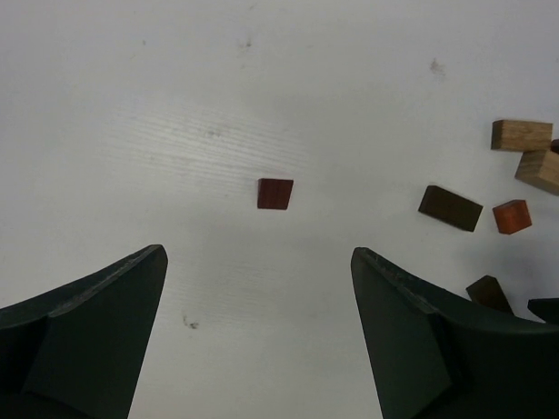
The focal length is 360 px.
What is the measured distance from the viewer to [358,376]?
37.1 cm

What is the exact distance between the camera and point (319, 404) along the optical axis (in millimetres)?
366

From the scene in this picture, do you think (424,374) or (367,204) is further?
(367,204)

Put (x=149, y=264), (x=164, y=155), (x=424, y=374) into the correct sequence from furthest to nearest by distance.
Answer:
(x=164, y=155) > (x=149, y=264) > (x=424, y=374)

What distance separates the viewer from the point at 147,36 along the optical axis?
320mm

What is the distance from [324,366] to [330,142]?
0.229m

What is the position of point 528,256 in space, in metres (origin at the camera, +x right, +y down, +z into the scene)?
(0.276, 0.052, 0.395)

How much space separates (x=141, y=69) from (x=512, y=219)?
39.8cm

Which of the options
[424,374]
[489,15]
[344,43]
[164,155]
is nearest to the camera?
[424,374]

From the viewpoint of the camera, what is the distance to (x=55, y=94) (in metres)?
0.310

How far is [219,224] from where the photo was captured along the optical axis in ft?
1.114

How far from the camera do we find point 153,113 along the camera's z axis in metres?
0.324

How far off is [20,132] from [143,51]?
131 mm

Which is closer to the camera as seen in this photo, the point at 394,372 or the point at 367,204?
the point at 394,372

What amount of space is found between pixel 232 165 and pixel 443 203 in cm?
21.5

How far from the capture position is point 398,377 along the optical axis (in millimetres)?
97

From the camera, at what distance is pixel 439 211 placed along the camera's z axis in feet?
1.185

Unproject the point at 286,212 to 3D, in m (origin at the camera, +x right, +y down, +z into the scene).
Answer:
(0.007, 0.003, 0.349)

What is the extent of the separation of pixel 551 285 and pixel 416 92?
267 millimetres

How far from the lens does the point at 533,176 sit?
0.364 m

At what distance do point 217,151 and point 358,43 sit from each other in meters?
0.175

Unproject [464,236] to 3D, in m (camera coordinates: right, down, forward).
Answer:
(0.198, 0.029, 0.381)

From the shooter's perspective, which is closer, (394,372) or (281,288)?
(394,372)
